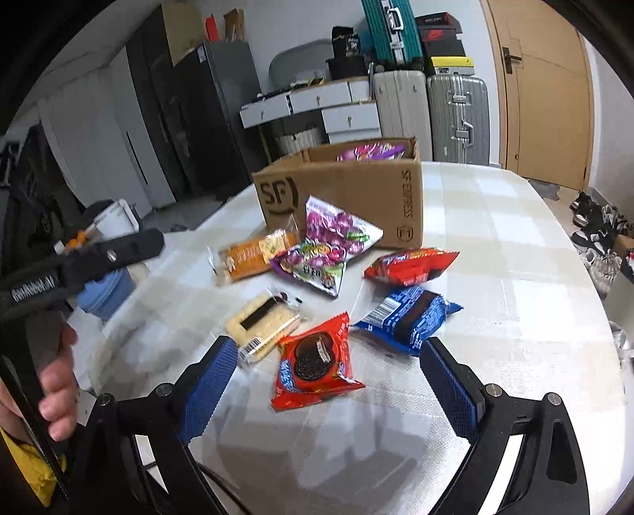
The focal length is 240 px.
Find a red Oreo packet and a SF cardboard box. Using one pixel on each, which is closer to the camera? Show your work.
Red Oreo packet: at (421, 265), depth ≈ 18.2 cm
SF cardboard box: at (381, 192), depth ≈ 22.7 cm
Depths: 18.2 < 22.7
Closer: red Oreo packet
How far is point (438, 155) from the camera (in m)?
1.202
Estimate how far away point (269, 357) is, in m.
0.197
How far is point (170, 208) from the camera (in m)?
2.277
